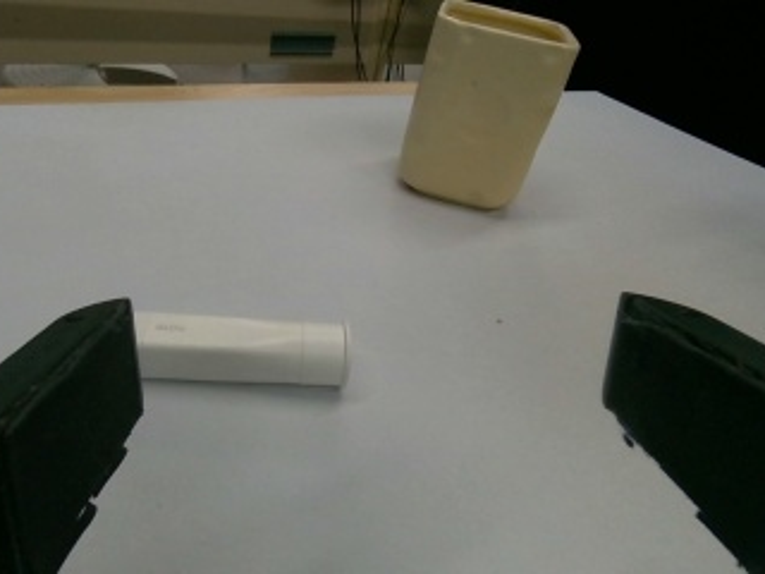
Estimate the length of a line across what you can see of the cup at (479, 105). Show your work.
Actual span: about 8.1 cm
Edge pixels: (416, 88), (548, 124)
Apparent span = sqrt((548 - 416)^2 + (124 - 88)^2) = 137 px
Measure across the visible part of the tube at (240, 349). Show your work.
Actual span: about 2.4 cm
Edge pixels: (239, 382), (242, 320)
Apparent span = sqrt((242 - 239)^2 + (382 - 320)^2) = 62 px
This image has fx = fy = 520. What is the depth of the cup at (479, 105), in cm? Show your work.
Distance = focal length * actual span / apparent span = 520 * 8.1 / 137 = 30.7 cm
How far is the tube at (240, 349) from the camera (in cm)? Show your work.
Distance = focal length * actual span / apparent span = 520 * 2.4 / 62 = 20.1 cm
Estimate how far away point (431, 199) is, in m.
0.355
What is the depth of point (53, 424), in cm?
6.6
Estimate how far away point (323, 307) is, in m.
0.251
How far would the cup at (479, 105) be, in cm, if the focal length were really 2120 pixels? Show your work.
Distance = focal length * actual span / apparent span = 2120 * 8.1 / 137 = 125.3 cm
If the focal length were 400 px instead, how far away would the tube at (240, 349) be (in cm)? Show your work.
Distance = focal length * actual span / apparent span = 400 * 2.4 / 62 = 15.5 cm
